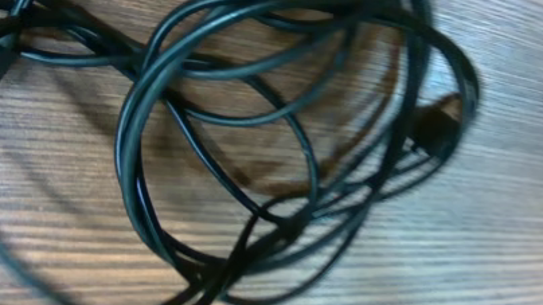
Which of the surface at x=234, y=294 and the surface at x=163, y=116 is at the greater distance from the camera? It would be the surface at x=234, y=294.
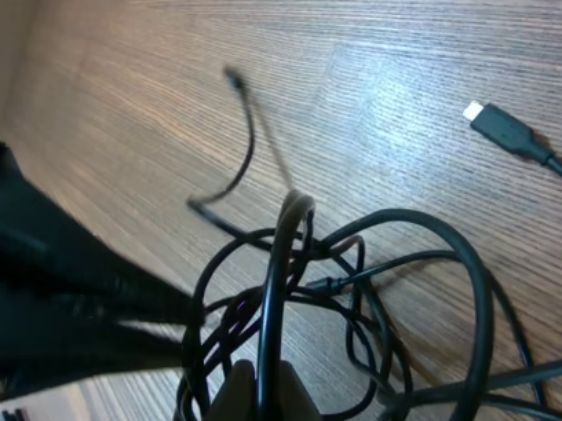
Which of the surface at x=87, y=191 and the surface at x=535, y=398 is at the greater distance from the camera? It would be the surface at x=87, y=191.
